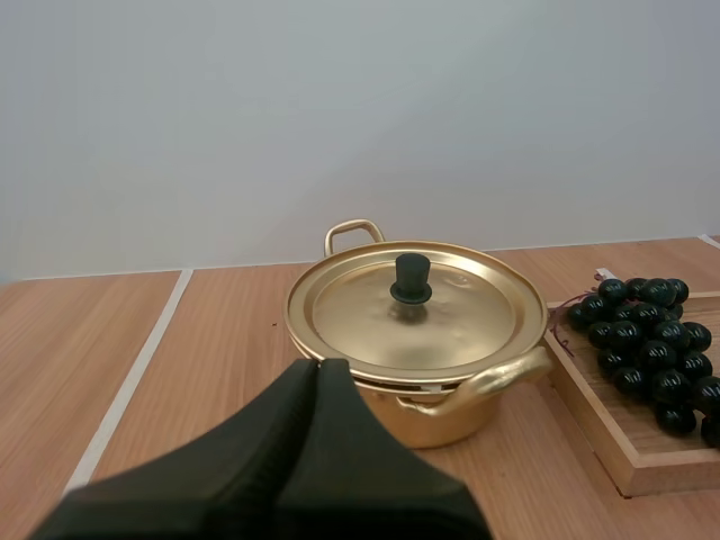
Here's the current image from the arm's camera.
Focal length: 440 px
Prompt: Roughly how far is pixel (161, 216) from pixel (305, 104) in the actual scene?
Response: 196 mm

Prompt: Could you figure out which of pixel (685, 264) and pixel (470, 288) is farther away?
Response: pixel (685, 264)

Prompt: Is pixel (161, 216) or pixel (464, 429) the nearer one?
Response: pixel (464, 429)

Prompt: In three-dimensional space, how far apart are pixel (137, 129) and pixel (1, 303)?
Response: 232 mm

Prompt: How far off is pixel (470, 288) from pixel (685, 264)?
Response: 319 mm

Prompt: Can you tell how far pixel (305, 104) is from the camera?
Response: 420 mm

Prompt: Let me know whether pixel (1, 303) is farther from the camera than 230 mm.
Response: yes

